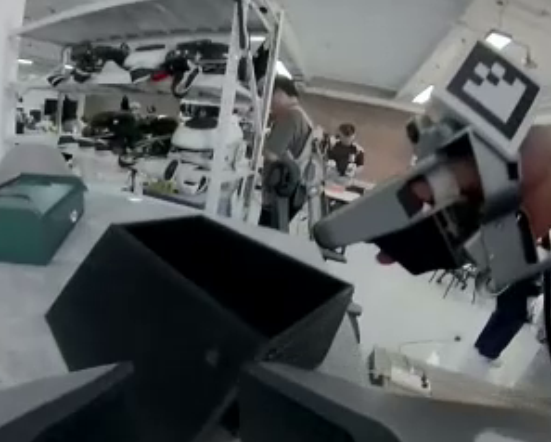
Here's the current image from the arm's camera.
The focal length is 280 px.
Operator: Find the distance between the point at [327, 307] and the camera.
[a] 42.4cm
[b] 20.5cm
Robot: b
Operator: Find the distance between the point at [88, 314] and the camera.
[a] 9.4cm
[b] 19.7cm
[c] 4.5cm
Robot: b
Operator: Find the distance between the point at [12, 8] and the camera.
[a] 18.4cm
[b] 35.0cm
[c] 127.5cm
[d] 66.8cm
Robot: c
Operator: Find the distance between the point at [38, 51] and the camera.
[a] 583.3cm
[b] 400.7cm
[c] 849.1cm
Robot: b
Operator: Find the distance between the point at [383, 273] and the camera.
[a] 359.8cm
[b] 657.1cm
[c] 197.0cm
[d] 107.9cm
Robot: a
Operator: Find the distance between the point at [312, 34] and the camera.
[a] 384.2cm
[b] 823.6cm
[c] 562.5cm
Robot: a
